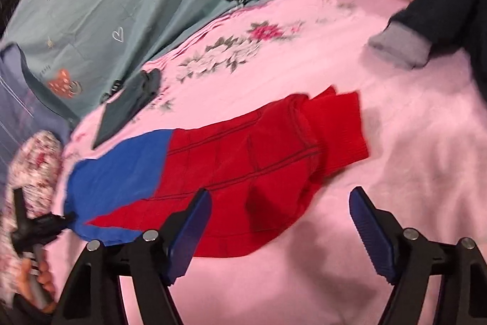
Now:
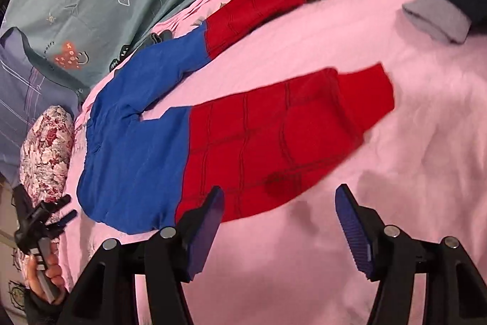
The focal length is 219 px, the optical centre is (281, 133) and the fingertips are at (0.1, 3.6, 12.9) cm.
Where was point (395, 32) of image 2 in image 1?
[360, 65]
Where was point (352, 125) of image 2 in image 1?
[316, 145]
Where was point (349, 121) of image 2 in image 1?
[314, 144]
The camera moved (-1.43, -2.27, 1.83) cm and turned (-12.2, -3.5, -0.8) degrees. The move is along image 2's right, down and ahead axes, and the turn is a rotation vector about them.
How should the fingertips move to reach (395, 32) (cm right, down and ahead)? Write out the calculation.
Same point in image 1: (360, 65)
Lens distortion: too large to triangulate
Depth ≈ 22.0 cm
Right of the camera ≈ 13.8 cm
Down from the camera ≈ -12.2 cm
Offset = (right, down, depth) - fingertips = (13.8, -12.2, 22.0) - (0.1, 3.6, 12.9) = (13.7, -15.8, 9.1) cm
Would the fingertips close on that exact spot? no
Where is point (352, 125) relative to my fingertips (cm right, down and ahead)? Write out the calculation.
Same point in image 1: (316, 145)
Lens distortion: small
Corrected for the turn = (316, 145) rotated by (12.2, 3.5, 0.8) degrees = (331, 99)
Shift in y = 99 - 125 = -26 px
Pixels from centre = 99 - 133 = -34 px
Depth = (focal length × move down - pixels from centre × move ahead) / shift = (219 × (-2.27) - (-34) × 1.83) / (-26) = (-497.13 - (-62.22)) / (-26) = -434.91 / (-26) = 16.7 cm
Right of the camera ≈ 5.6 cm
Down from the camera ≈ -0.6 cm
Offset = (right, down, depth) - fingertips = (5.6, -0.6, 16.7) - (0.1, 3.6, 12.9) = (5.5, -4.2, 3.8) cm
Would the fingertips close on that exact spot? no
